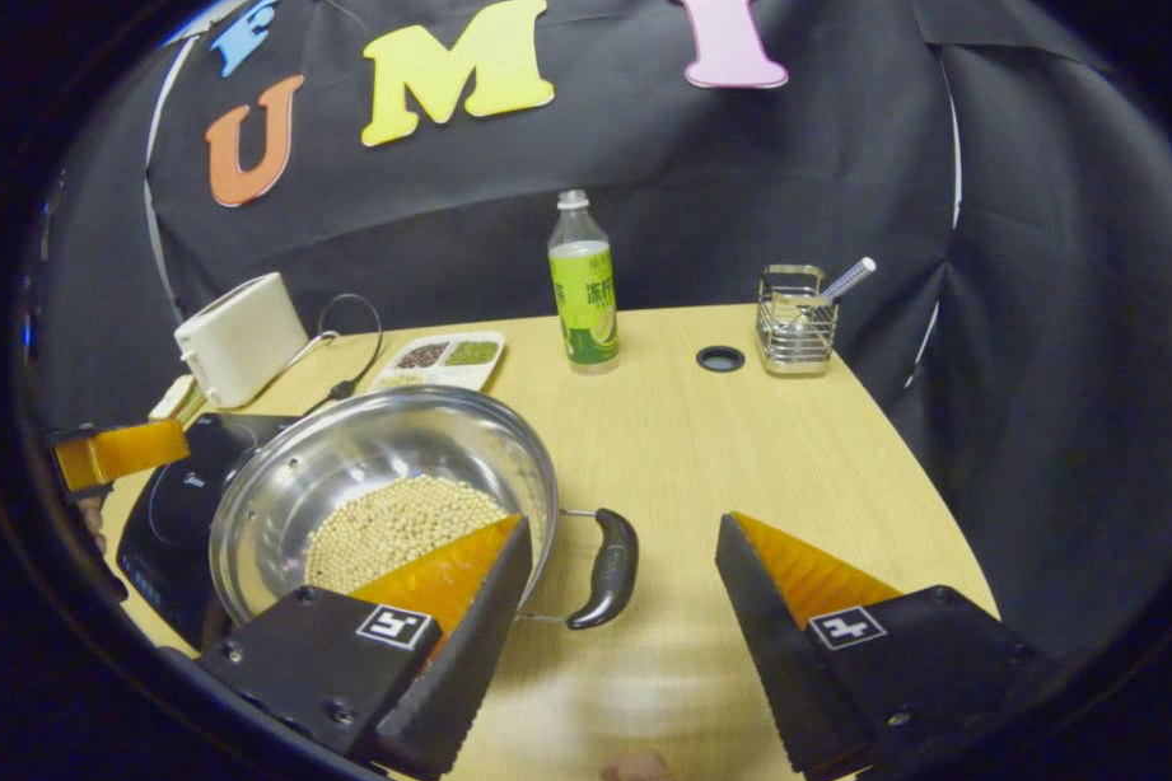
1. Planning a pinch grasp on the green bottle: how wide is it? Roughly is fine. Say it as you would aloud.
six centimetres
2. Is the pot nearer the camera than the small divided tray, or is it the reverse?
the pot
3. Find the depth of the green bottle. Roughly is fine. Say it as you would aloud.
thirty-eight centimetres
